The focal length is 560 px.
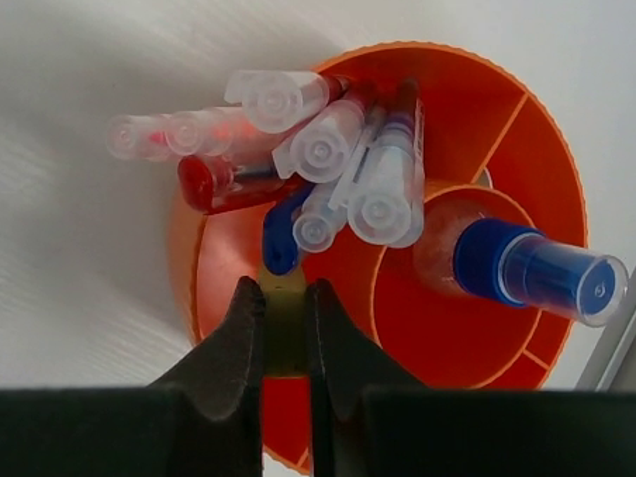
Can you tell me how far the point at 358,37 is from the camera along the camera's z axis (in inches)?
10.35

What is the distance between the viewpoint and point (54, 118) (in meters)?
0.22

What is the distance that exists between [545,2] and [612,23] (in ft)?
0.17

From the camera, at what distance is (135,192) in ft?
0.77

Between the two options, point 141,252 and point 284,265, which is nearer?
point 284,265

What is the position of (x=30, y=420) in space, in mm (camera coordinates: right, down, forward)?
(-17, 11, 33)

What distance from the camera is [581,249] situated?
0.13 m

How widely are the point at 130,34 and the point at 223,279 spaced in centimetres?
11.0

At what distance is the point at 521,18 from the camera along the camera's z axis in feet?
0.98

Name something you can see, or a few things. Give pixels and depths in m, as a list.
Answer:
- small beige block [286,318]: 0.123 m
- round orange tub [548,154]: 0.206 m
- blue-capped bottle [529,266]: 0.138 m

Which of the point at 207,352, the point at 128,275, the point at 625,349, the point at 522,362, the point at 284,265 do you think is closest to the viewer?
the point at 207,352

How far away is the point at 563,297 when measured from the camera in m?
0.13

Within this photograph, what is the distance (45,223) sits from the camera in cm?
22.3

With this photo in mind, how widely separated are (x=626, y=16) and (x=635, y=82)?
40 mm

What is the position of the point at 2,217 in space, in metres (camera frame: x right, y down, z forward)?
(-0.127, -0.008, 0.216)

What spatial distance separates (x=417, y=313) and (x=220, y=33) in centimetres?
14.6

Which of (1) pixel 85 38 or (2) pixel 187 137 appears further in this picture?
(1) pixel 85 38

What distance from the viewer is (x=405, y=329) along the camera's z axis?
19.0 centimetres
